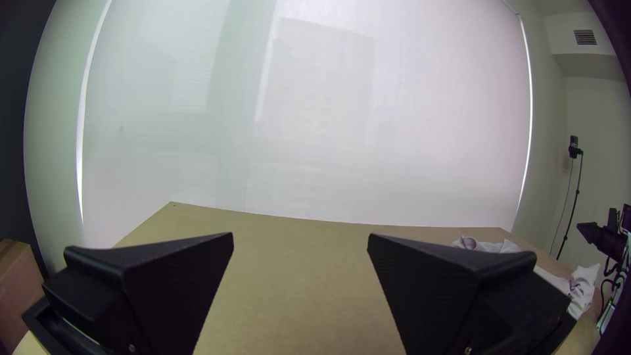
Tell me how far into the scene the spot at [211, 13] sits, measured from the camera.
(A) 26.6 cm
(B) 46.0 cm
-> B
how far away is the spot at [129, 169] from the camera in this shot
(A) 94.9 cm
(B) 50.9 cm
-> B
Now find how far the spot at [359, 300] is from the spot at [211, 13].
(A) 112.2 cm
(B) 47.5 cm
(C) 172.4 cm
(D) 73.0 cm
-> D
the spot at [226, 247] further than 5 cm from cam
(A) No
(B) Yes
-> B
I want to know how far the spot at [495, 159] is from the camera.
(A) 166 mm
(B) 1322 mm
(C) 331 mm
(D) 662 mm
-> D
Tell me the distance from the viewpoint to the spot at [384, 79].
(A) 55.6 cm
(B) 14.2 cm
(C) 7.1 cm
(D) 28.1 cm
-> A
